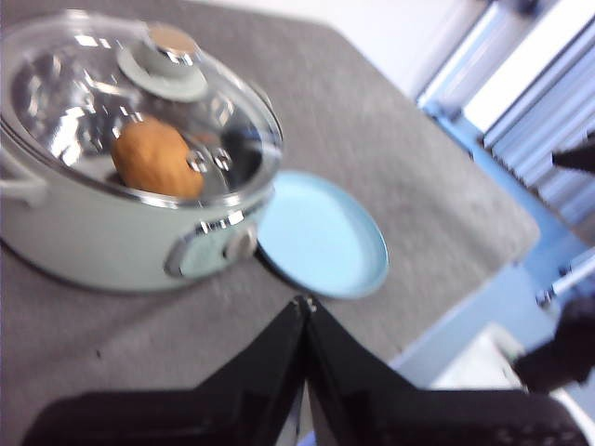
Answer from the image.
**Question:** you're the gripper. is the potato at pixel <156, 158> less than 600 millimetres from your fingertips?
**Answer:** Yes

**Question:** you're the gripper. is the steamer at pixel <103, 233> less than 400 millimetres from your fingertips?
**Answer:** Yes

